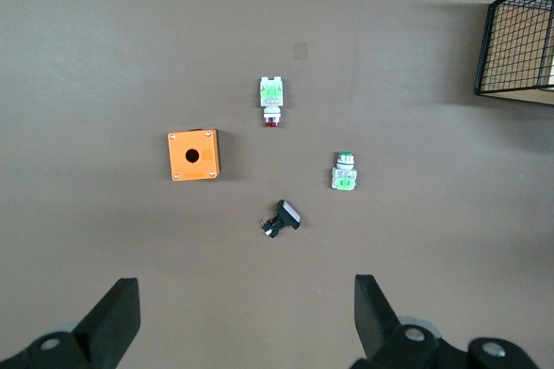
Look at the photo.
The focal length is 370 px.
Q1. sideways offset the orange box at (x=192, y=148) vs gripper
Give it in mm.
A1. left 117

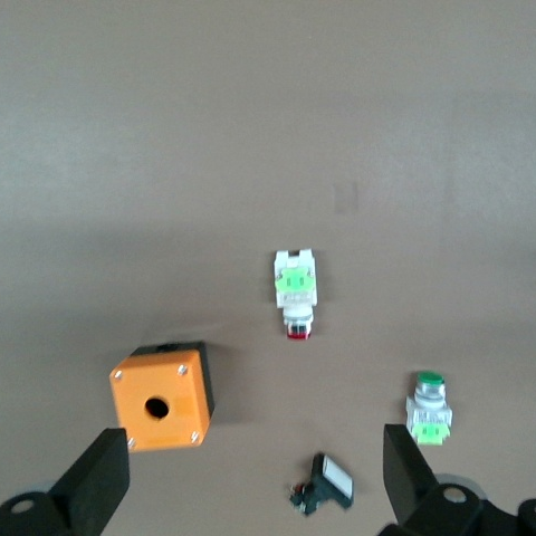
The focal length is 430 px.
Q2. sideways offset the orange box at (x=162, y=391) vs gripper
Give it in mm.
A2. left 97

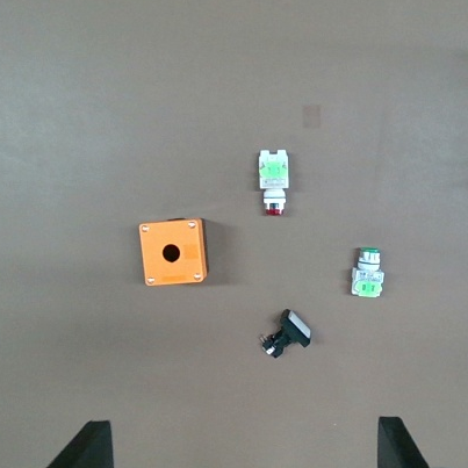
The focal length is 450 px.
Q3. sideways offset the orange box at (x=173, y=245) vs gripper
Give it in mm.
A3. left 117

